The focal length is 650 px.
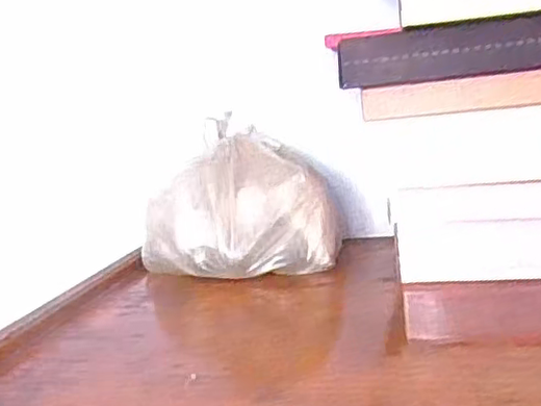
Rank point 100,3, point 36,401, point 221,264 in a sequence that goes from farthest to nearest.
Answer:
point 100,3
point 221,264
point 36,401

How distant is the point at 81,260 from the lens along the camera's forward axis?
1.29 metres

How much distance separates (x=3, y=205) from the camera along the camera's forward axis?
4.097 feet

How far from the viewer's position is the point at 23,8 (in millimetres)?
1151

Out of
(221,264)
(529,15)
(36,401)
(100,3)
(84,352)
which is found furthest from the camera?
(100,3)

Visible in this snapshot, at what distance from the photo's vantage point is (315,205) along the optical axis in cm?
79.1

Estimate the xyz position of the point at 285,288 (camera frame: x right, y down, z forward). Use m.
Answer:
(0.018, 0.101, 0.769)

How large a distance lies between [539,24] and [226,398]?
0.49 m

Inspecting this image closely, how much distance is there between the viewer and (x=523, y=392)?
1.469ft

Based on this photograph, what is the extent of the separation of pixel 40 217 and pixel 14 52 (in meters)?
0.32

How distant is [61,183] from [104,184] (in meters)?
0.09

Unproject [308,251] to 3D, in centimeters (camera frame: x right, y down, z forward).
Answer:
(4.5, 5.8, 78.5)

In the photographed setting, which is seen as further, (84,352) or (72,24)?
(72,24)

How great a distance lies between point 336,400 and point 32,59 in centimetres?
95.9

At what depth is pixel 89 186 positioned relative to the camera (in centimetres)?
126.4

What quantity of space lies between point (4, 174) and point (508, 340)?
3.272ft

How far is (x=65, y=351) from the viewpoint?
60.0cm

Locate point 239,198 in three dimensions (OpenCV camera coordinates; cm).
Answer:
(-3.7, -0.6, 78.9)

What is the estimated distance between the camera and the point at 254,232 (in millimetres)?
777

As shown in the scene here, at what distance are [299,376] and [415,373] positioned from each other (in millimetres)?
88

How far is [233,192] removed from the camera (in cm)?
79.4

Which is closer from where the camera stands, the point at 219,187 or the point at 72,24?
the point at 219,187
